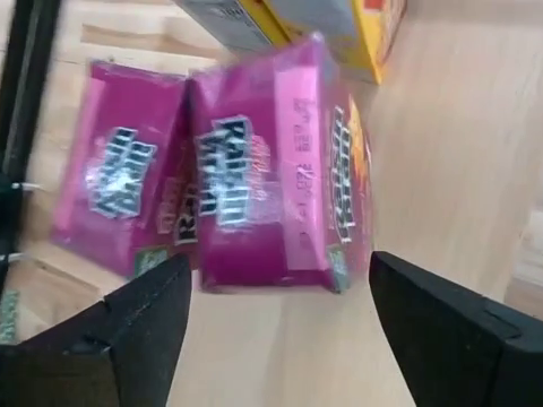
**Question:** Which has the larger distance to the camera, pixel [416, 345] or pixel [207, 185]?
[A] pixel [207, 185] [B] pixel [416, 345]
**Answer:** A

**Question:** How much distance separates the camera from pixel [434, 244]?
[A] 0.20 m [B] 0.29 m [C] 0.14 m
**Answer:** A

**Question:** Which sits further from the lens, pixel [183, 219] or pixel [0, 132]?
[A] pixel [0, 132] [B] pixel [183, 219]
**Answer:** A

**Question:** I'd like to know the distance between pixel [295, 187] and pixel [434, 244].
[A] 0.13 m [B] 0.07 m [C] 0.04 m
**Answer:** A

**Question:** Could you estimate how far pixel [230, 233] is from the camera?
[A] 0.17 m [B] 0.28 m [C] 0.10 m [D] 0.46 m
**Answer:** C

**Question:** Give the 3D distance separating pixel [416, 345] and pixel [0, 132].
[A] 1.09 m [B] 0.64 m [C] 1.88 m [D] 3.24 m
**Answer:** B

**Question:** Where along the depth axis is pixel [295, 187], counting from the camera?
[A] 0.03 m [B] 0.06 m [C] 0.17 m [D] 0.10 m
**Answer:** D

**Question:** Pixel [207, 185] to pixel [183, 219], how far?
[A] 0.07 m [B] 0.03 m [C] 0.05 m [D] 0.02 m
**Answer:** B

